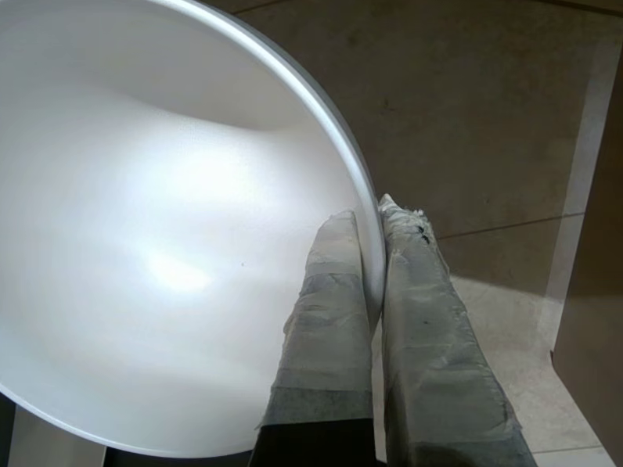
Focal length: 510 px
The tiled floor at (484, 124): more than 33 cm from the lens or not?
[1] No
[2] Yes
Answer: 2
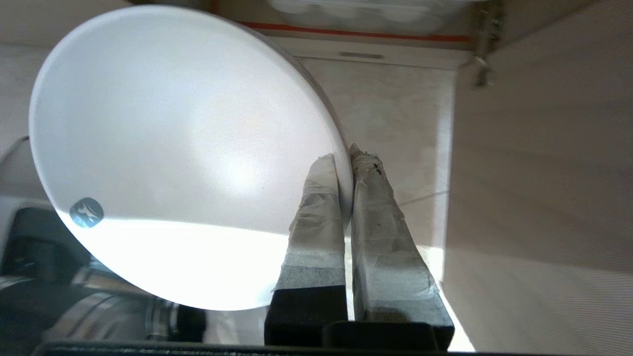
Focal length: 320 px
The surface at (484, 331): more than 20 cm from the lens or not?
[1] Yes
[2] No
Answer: 1
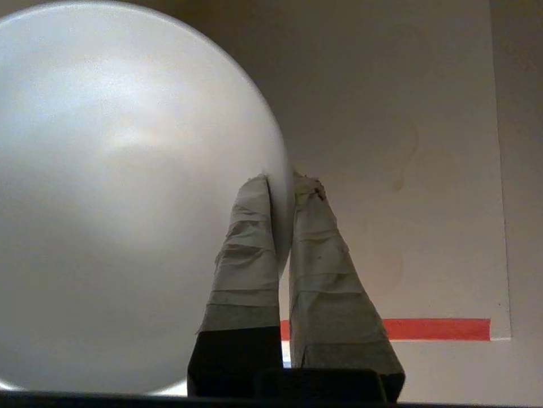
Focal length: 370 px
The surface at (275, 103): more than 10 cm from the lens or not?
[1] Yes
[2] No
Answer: 1
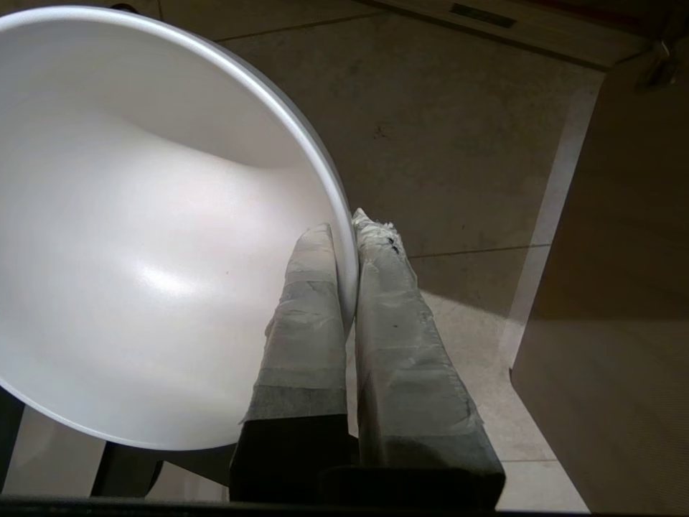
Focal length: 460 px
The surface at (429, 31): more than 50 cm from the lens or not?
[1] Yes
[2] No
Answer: 1
